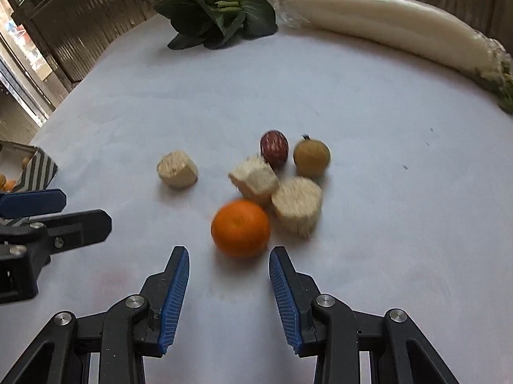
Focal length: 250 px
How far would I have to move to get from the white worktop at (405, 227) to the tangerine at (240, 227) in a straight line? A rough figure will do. About 101 millimeters.
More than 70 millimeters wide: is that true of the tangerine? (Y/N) N
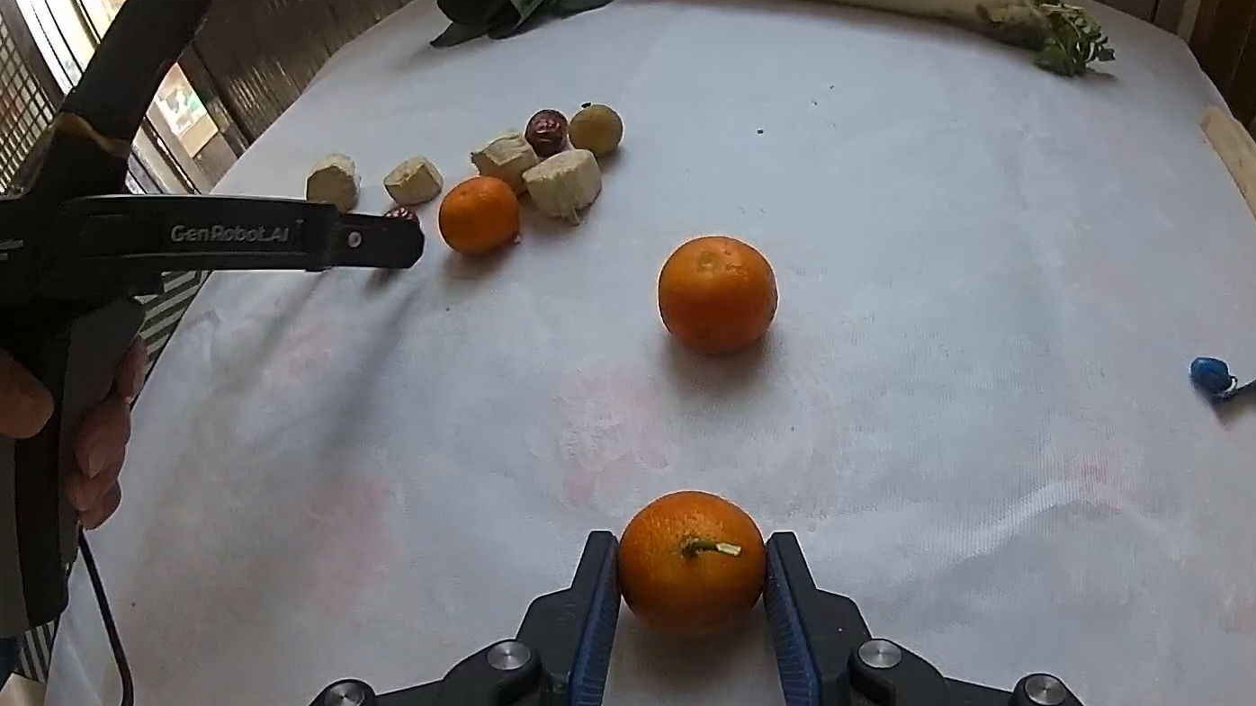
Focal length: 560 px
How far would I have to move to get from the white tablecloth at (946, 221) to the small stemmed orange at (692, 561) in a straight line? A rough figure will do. About 154 millimeters.
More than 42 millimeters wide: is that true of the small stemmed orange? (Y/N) N
